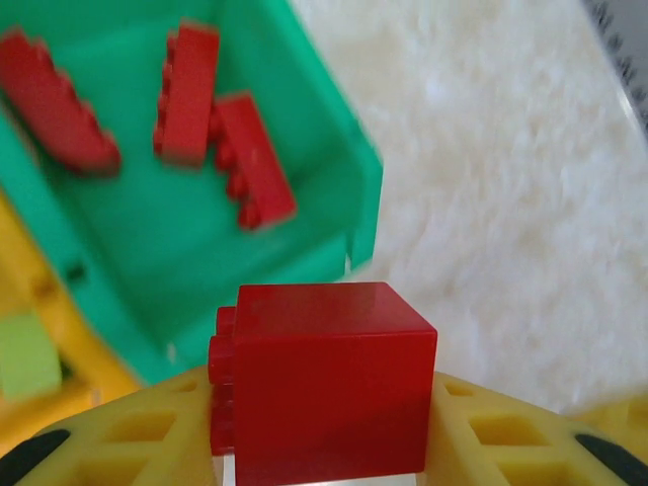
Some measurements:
Q1. Quick one: point (x=172, y=279) nearer the lens than the lime green lego at (x=25, y=354)? Answer yes or no.
A1. No.

Q2. Estimate how far from the lens point (x=599, y=96) is. Give it in cm.
A2. 33.6 centimeters.

Q3. the depth at the green container at (x=132, y=243) in cm?
A3. 19.4 centimeters.

Q4. Tell me the distance from the viewpoint to the red lego at (x=324, y=375). Give it in cm.
A4. 7.1 centimeters.

Q5. Distance from camera to point (x=143, y=363): does it exceed 20 centimeters? Answer yes or no.
A5. No.

Q6. Is point (x=89, y=58) in front of point (x=528, y=316), as seen from the camera? Answer yes or no.
A6. Yes.

Q7. what's the real distance point (x=416, y=114) to the lime green lego at (x=25, y=354)
Give it in cm.
A7. 25.1 centimeters.

Q8. Depth reading at point (x=479, y=23) in cm?
A8. 29.8 centimeters.

